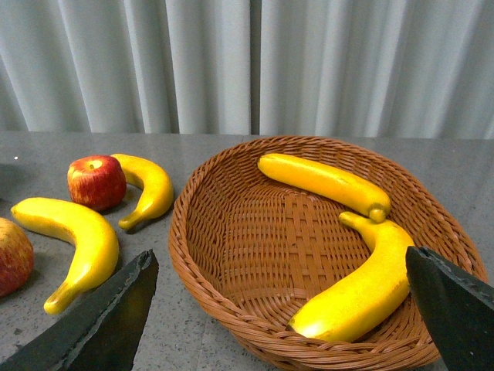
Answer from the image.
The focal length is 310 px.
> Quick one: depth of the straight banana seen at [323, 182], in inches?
The depth is 14.8 inches.
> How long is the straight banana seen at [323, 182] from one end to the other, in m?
That's around 0.171 metres.
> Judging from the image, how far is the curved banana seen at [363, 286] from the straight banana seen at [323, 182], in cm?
It comes to 16.5 centimetres.
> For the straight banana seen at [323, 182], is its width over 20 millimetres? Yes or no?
Yes.
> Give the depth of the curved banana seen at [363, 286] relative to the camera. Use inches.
Close to 9.2 inches.
